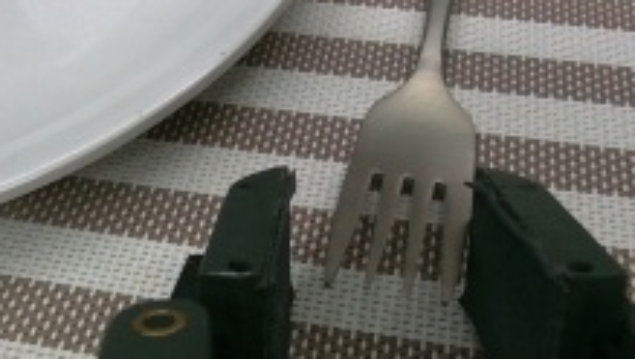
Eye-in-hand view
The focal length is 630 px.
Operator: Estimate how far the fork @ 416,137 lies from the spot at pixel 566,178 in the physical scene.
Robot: 0.032 meters
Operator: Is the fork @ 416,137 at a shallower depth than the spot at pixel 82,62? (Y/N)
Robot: Y
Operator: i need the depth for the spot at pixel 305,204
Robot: 0.120 meters
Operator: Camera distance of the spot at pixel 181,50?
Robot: 0.123 meters
